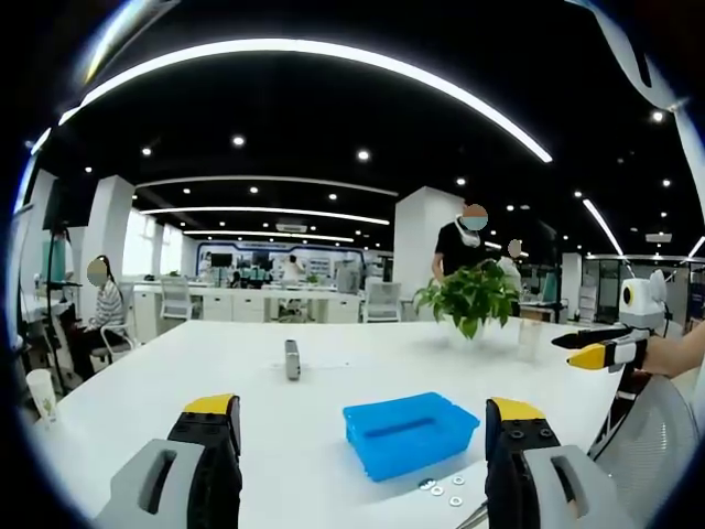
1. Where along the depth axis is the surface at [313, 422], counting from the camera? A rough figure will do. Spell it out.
Thirty-three centimetres.
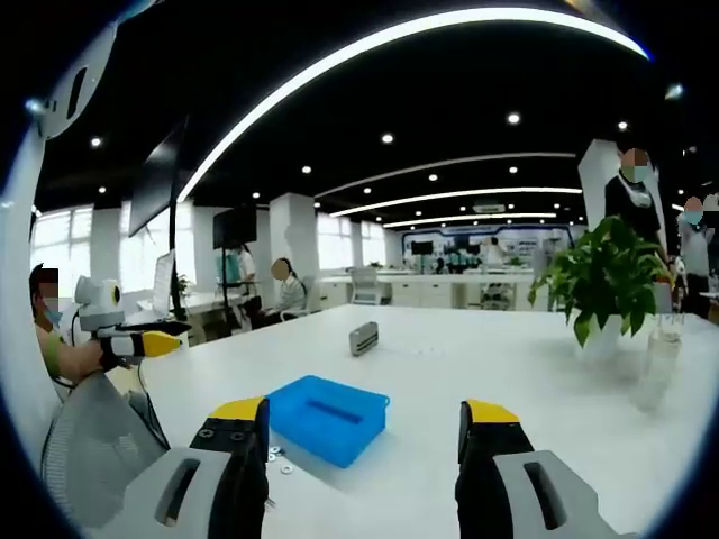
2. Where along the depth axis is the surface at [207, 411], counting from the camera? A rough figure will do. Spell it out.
Thirty-three centimetres.
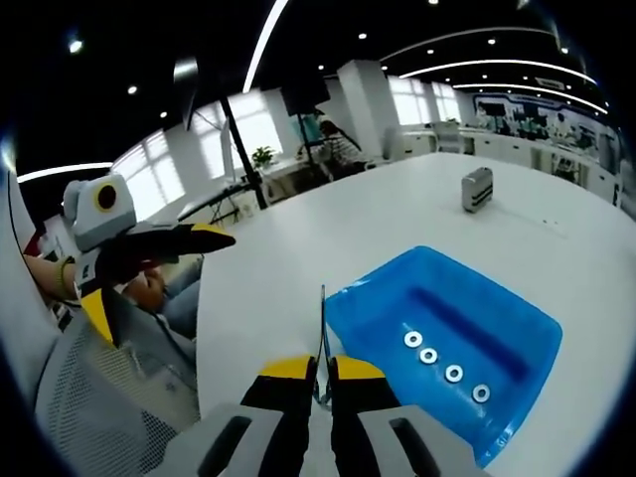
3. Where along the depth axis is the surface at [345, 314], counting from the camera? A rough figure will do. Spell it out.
Seventeen centimetres.
